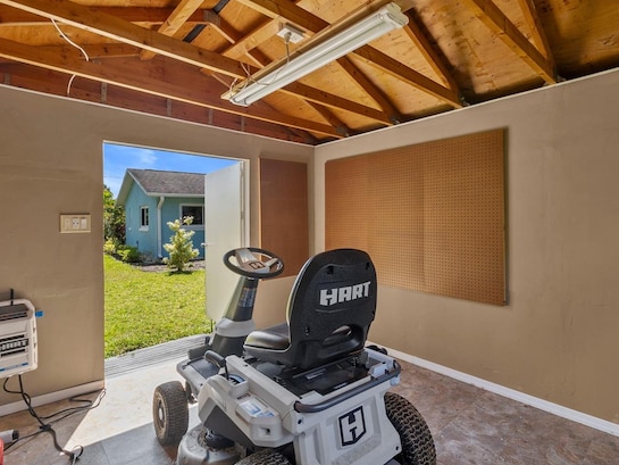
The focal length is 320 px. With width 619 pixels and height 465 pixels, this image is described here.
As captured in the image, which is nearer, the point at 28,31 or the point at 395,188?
the point at 28,31

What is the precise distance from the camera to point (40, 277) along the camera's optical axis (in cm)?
256

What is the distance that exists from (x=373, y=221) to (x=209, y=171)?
7.79ft

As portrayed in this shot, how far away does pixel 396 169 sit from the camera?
3.21 m

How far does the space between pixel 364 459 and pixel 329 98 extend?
2469 millimetres

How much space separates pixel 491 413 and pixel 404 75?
2483 mm

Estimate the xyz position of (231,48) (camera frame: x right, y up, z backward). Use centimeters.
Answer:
(-55, 130, -231)

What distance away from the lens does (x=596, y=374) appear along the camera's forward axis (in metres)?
2.07

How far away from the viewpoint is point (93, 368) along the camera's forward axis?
276cm

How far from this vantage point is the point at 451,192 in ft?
9.11

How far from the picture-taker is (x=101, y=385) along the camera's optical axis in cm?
276

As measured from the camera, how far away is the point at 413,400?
2.46 metres

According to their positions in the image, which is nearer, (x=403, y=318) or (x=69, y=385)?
(x=69, y=385)

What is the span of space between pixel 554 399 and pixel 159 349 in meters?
3.62

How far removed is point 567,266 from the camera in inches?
86.0

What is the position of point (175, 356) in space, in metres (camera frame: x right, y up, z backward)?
(-1.34, -1.25, -3.34)

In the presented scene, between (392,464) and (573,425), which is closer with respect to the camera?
(392,464)

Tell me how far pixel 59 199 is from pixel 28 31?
3.71 feet

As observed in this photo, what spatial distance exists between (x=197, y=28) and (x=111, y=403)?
9.41 ft

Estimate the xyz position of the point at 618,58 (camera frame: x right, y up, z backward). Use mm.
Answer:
(1991, 1119, -1956)

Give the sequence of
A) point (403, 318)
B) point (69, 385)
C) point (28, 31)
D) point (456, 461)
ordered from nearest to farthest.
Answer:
1. point (456, 461)
2. point (28, 31)
3. point (69, 385)
4. point (403, 318)

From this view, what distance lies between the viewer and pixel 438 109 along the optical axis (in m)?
2.93

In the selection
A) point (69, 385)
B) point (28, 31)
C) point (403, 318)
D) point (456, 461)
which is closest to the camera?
point (456, 461)
